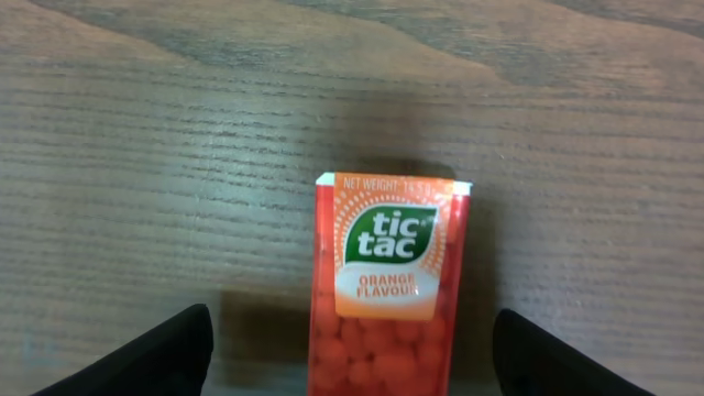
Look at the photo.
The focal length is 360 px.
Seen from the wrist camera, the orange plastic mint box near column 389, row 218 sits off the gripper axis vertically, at 3.4 cm up.
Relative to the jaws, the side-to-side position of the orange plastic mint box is 1.0 cm to the right.
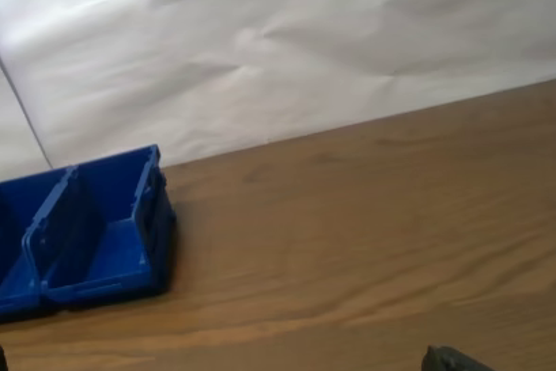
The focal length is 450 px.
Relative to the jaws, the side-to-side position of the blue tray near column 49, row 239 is 15.4 cm to the left.
